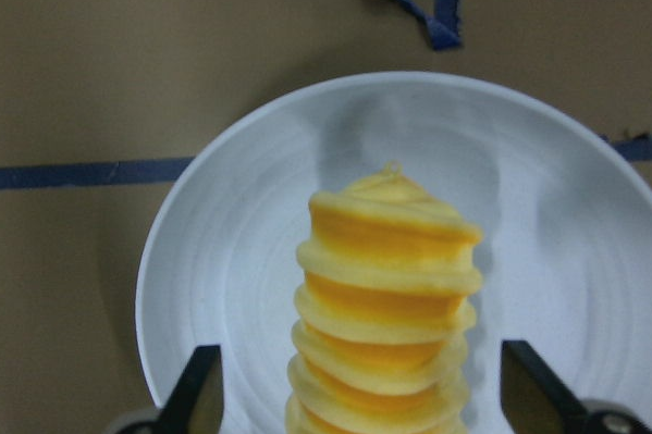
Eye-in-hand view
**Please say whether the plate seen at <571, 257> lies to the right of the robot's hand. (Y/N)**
Y

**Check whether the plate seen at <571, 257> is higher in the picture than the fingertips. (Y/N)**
Y.

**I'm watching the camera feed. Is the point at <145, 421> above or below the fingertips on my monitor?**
In the picture, the point at <145, 421> is below the fingertips.

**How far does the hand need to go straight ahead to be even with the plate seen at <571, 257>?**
Looks like 3.1 cm.

